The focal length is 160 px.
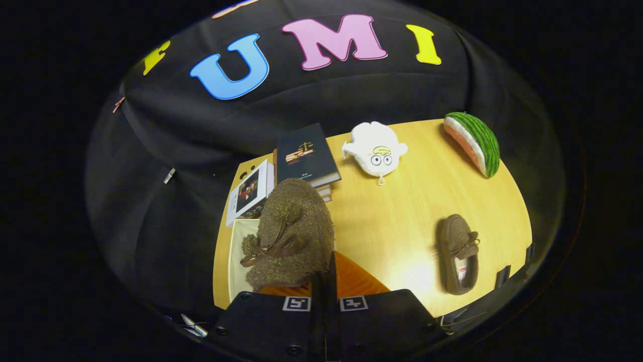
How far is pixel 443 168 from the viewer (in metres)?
0.427

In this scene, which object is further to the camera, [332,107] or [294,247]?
[332,107]

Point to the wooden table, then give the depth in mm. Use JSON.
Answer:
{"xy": [402, 221], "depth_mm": 387}

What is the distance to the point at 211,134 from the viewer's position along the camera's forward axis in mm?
607

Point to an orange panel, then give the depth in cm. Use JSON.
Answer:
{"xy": [354, 281], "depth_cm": 8.9}

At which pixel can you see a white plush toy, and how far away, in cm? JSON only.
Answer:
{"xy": [376, 150], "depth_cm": 42.5}

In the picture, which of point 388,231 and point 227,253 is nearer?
point 388,231

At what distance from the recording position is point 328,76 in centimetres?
50.4

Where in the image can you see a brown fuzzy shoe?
(294, 234)

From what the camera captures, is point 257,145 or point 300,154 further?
point 257,145

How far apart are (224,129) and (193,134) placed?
0.187 metres

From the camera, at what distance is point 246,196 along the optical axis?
47.5cm

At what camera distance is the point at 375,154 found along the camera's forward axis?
1.398 ft

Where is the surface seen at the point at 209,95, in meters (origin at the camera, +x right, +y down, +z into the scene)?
(-0.499, -0.450, 0.451)

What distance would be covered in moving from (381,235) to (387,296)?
34.7 cm

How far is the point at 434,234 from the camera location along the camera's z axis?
1.099 ft

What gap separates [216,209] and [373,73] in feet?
3.777

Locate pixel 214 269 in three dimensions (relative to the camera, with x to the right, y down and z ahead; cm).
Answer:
(-43.6, 36.3, 45.1)

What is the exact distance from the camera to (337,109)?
2.087 ft

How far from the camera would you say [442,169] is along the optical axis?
428 millimetres

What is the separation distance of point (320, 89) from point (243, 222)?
1.995ft

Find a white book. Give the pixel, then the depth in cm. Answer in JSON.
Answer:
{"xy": [248, 193], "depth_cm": 47.5}

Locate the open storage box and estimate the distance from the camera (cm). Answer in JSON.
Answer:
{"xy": [236, 254], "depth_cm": 27.4}
